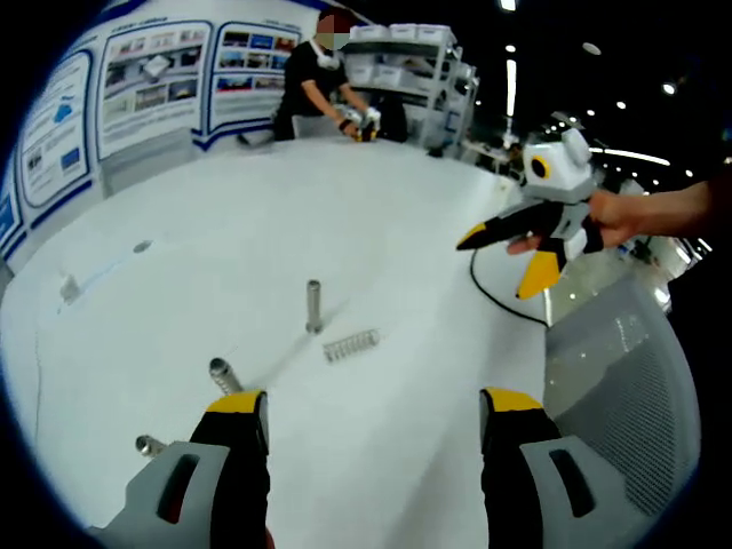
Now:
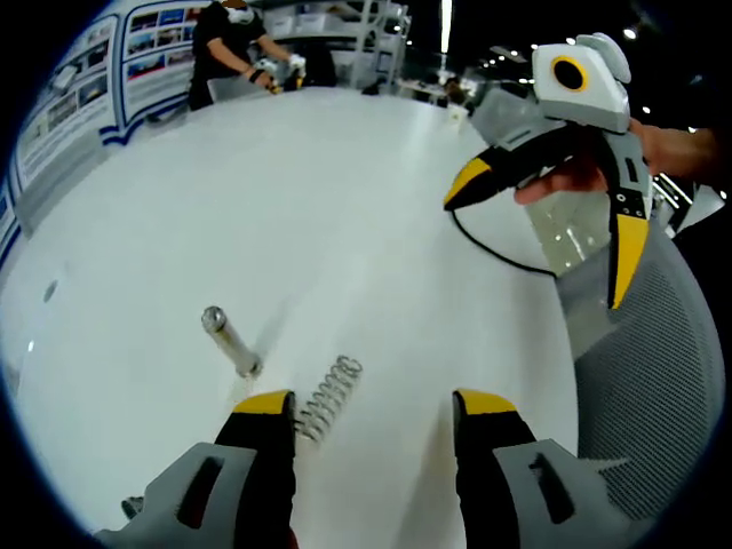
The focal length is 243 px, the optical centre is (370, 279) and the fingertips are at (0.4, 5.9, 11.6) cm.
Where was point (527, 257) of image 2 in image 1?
[524, 307]
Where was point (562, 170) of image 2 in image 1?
[537, 234]
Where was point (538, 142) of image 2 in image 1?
[523, 213]
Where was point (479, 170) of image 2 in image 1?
[478, 229]
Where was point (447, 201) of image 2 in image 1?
[456, 247]
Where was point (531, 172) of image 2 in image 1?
[517, 233]
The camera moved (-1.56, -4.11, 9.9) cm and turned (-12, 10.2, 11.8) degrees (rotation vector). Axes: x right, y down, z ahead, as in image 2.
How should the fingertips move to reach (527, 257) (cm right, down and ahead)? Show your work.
Match in image 1: (524, 307)
Lens distortion: noticeable, but triangulation still works here
Without the rotation = (524, 307) rotated by (12, -10.2, -11.8) degrees = (468, 231)
Disparity in x = 468 − 527 = -59 px
Pixels from centre = 468 − 370 = 98 px
Depth = (focal length × move right − pixels from centre × move ahead) ÷ disparity = (243 × (-1.56) − 98 × 9.9) ÷ (-59) = (-379.08 − 970.2) ÷ (-59) = -1349.28 ÷ (-59) = 22.9 cm
Right of the camera ≈ 17.6 cm
Down from the camera ≈ -2.4 cm
From the fingertips = (right, down, depth) − fingertips = (17.6, -2.4, 22.9) − (0.4, 5.9, 11.6) = (17.2, -8.3, 11.3) cm
Would the fingertips close on that exact spot? no
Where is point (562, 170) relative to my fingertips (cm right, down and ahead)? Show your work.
Match in image 1: (537, 234)
Lens distortion: too large to triangulate
Estimated depth ≈ 13.1 cm
Right of the camera ≈ 15.0 cm
Down from the camera ≈ -8.5 cm
From the fingertips = (right, down, depth) − fingertips = (15.0, -8.5, 13.1) − (0.4, 5.9, 11.6) = (14.6, -14.4, 1.5) cm
Would the fingertips close on that exact spot? no
